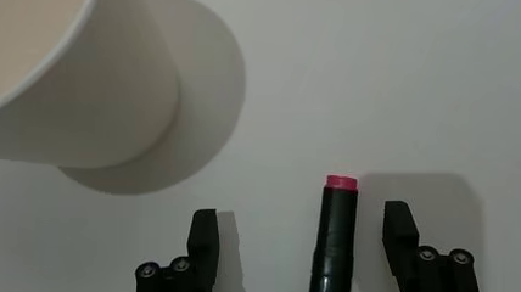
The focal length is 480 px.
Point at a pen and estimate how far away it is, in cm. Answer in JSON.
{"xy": [335, 247], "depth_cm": 18.0}
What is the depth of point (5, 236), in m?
0.200
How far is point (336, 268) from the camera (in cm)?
17.6
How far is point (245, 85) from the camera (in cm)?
22.0
